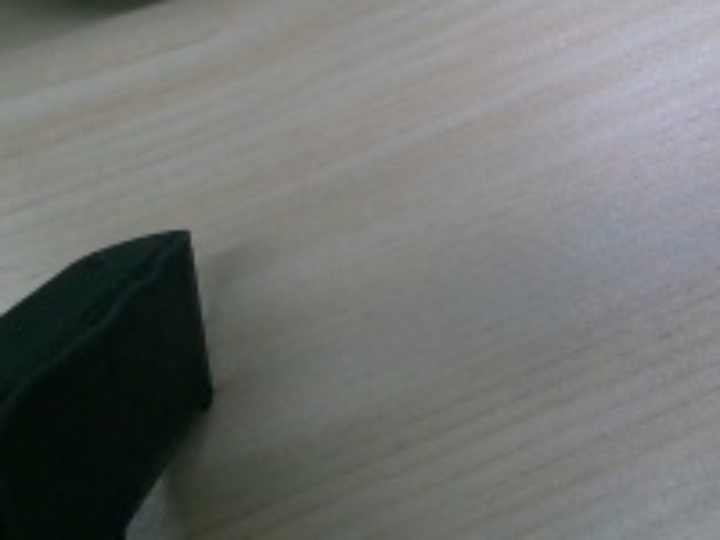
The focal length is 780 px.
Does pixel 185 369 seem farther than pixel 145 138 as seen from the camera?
No

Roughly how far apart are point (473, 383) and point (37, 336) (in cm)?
5.1

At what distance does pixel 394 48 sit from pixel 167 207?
4.2cm

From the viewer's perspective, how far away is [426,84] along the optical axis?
0.387ft

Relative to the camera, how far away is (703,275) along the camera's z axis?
0.326 feet

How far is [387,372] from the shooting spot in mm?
102

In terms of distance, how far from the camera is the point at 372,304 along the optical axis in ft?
0.347

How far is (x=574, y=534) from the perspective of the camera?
0.090m

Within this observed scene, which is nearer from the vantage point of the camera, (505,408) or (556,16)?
(505,408)

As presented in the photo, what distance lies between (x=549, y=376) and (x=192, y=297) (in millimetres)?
44

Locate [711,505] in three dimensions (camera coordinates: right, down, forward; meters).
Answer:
(0.042, 0.028, 0.089)

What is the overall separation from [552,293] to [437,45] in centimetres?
4.5

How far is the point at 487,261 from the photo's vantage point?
105 millimetres

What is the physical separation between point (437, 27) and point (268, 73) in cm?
2.7

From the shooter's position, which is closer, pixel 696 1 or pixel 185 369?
pixel 185 369

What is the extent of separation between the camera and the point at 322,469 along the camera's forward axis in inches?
3.87

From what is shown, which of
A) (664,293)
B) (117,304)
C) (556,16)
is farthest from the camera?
(556,16)

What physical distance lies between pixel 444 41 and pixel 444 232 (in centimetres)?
3.3

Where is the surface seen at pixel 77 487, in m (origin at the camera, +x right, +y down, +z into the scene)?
(-0.023, 0.018, 0.071)

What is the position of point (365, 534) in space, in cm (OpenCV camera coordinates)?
(0.1, 3.1, 9.5)

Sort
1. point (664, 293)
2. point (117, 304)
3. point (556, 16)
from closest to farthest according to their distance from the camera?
1. point (117, 304)
2. point (664, 293)
3. point (556, 16)

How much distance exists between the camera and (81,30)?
0.434 feet

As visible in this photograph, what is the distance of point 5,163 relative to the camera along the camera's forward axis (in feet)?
0.406
